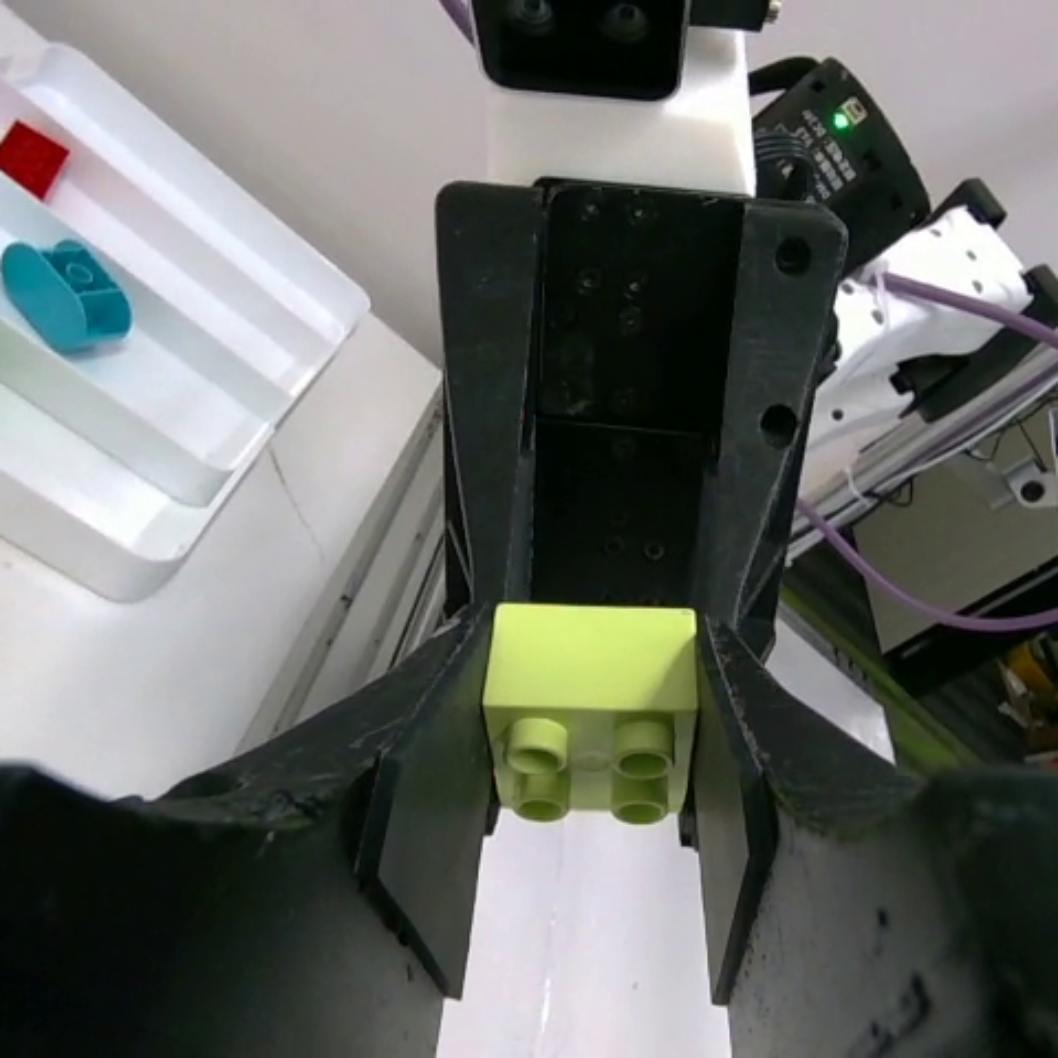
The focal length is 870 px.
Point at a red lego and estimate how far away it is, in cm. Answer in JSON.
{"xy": [27, 155], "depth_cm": 52.5}
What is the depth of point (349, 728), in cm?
9.2
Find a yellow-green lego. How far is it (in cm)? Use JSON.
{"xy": [591, 684], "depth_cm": 12.8}
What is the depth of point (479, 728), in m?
0.13
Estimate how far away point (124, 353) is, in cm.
52.1
